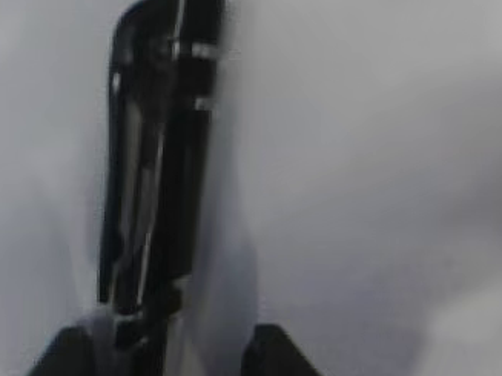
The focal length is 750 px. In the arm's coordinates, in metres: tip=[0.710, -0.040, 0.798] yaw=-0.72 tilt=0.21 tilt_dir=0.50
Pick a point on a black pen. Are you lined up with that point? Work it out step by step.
Black pen: at (160, 221)
Spot straight below the gripper: (163, 349)
Gap right in the image: about -0.001 m
Gap up in the image: about 0.023 m
Image right, in the arm's axes = (cos(yaw), sin(yaw)) = (cos(-0.72), sin(-0.72)) = (0.752, -0.659)
Image up, in the arm's axes = (-sin(yaw), cos(yaw)) = (0.659, 0.752)
Move = gap right * image right + gap up * image up = -0.001 * (0.752, -0.659) + 0.023 * (0.659, 0.752) = (0.014, 0.018) m
Goal = tip + move = (0.710, -0.040) + (0.014, 0.018) = (0.724, -0.022) m
Distance to move = sqrt(0.014^2 + 0.018^2) = 0.023 m
Lined up (within 0.02 m)? 0.023 >= 0.02, so no
